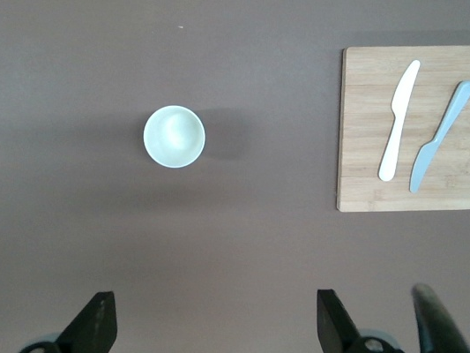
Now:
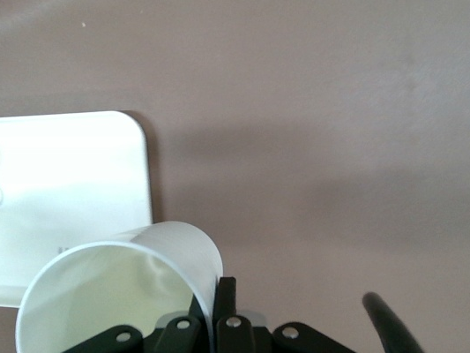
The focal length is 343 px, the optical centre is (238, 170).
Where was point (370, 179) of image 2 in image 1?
[106, 110]
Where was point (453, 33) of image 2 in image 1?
[151, 23]
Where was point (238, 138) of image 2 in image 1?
[20, 77]
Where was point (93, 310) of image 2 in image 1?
out of view
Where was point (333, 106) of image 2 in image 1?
[82, 61]
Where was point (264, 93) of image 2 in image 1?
[38, 48]
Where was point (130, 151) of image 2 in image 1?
out of view
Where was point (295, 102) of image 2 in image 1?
[58, 57]
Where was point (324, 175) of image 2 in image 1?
[77, 106]
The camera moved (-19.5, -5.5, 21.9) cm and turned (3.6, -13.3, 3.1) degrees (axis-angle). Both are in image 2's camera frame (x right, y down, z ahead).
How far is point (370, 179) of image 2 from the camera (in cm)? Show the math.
In image 1: (106, 110)
Lens distortion: small
Without the rotation = (106, 110) rotated by (-3.6, 13.3, -3.1) degrees = (190, 140)
Shift in x = 190 - 370 = -180 px
Pixels from centre = 190 - 238 = -48 px
Depth = (focal length × move right - pixels from centre × move ahead) / shift = (343 × (-19.5) - (-48) × 21.9) / (-180) = (-6688.5 - (-1051.2)) / (-180) = -5637.3 / (-180) = 31.3 cm
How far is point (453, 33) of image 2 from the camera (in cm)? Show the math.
In image 1: (151, 23)
Lens distortion: small
Without the rotation = (151, 23) rotated by (-3.6, 13.3, -3.1) degrees = (227, 55)
Shift in x = 227 - 453 = -226 px
Pixels from centre = 227 - 238 = -11 px
Depth = (focal length × move right - pixels from centre × move ahead) / shift = (343 × (-19.5) - (-11) × 21.9) / (-226) = (-6688.5 - (-240.9)) / (-226) = -6447.6 / (-226) = 28.5 cm
